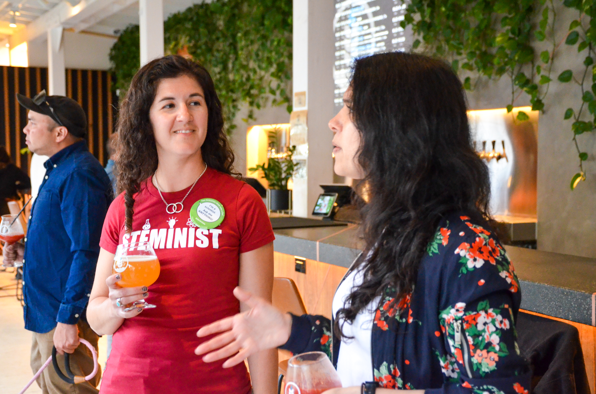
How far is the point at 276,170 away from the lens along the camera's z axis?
6547 mm

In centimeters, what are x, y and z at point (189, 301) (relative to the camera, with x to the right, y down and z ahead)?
(-30, 29, 144)

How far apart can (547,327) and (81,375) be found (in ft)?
6.08

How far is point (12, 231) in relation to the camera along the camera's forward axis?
2.47m

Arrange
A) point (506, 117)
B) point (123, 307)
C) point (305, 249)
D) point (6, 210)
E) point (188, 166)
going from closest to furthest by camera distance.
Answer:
point (123, 307) < point (188, 166) < point (305, 249) < point (506, 117) < point (6, 210)

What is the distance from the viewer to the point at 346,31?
507 cm

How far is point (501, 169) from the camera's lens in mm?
4930

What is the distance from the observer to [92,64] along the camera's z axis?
1142 cm

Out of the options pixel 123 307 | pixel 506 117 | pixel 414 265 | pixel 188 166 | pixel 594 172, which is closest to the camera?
pixel 414 265

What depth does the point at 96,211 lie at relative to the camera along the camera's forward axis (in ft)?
7.06

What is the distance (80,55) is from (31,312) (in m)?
10.3

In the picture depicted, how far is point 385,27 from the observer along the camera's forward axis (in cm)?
495

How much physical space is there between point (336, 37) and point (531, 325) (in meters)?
4.08

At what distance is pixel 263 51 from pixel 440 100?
6.74m

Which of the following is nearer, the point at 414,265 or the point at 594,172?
the point at 414,265

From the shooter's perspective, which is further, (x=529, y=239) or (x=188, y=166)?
(x=529, y=239)

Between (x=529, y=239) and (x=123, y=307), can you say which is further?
(x=529, y=239)

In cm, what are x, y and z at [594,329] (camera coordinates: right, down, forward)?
(92, 41, 161)

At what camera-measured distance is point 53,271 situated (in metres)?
2.20

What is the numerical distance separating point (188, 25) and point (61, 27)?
259 cm

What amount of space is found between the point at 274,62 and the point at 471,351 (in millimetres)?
6749

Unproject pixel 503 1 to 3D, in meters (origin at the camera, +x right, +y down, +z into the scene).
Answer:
(1.70, -1.62, 4.30)

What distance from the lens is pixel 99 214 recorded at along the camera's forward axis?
216 centimetres
